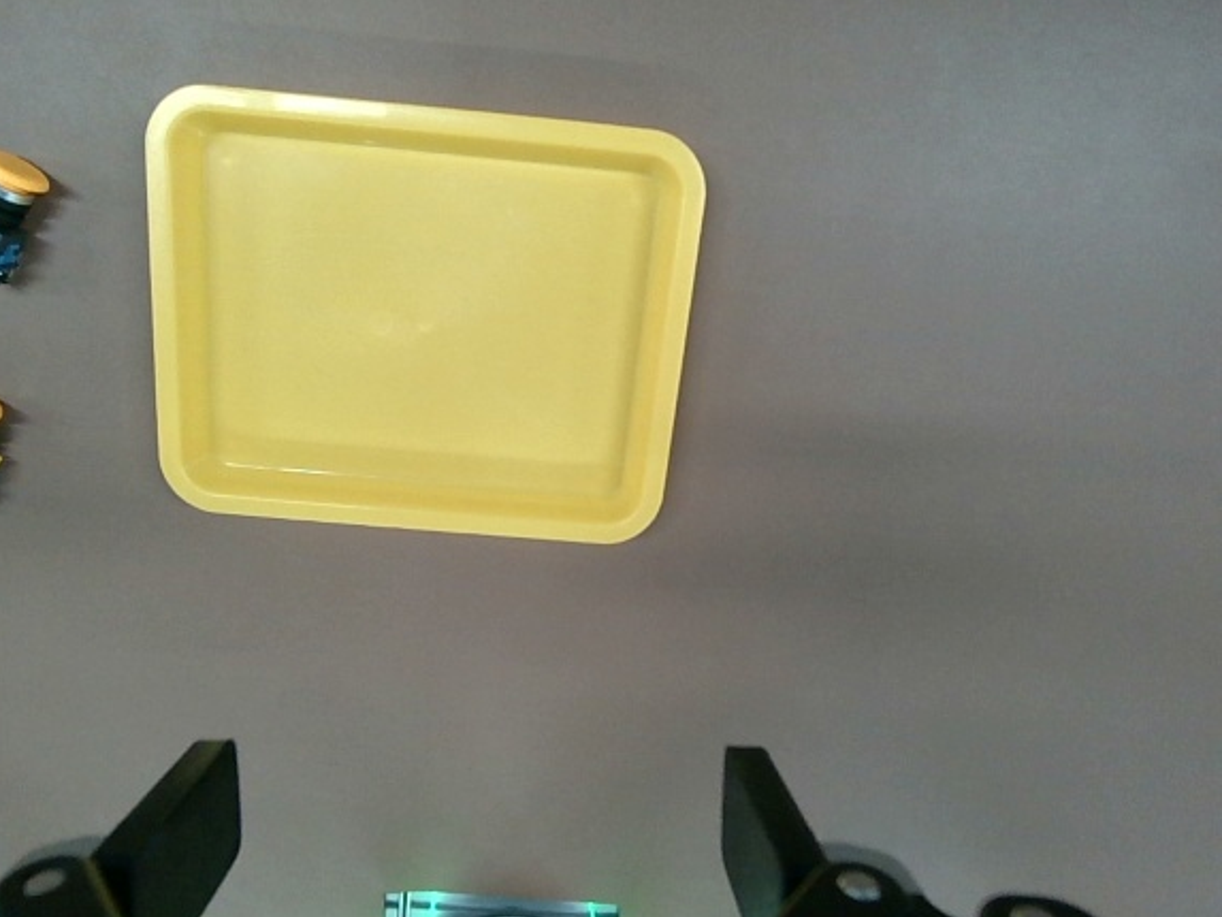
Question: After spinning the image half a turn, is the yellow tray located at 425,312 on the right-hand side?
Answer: yes

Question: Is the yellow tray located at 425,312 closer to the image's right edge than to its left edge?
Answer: no

